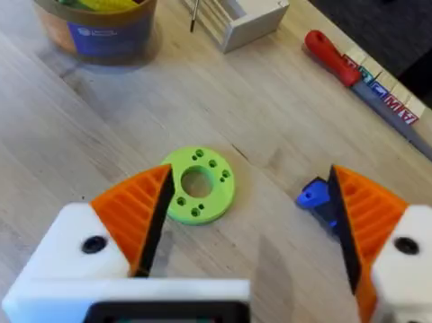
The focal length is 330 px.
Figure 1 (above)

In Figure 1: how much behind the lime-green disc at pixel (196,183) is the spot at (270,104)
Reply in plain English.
2.9 in farther.

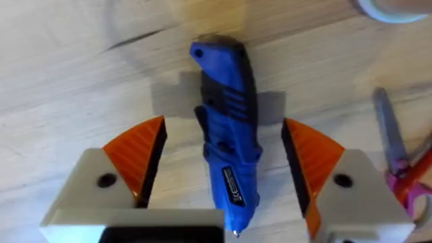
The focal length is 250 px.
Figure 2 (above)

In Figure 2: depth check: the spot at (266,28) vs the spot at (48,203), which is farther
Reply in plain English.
The more distant is the spot at (48,203).

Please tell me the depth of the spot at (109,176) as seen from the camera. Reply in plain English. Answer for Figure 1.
It's about 14.4 in away.

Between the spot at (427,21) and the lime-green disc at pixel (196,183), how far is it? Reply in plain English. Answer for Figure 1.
roughly 98.6 in

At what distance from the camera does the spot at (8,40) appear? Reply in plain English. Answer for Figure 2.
8.6 in or so.

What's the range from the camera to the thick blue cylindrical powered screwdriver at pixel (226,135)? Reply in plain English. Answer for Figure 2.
The depth is 8.5 in.

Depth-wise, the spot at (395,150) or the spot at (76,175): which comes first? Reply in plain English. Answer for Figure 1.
Going with the spot at (76,175).

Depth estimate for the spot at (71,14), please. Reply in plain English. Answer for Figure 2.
8.3 in, roughly.

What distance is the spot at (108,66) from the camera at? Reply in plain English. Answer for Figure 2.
The camera is 9.0 in from the spot at (108,66).

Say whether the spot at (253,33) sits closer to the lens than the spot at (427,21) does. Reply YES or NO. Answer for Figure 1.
YES

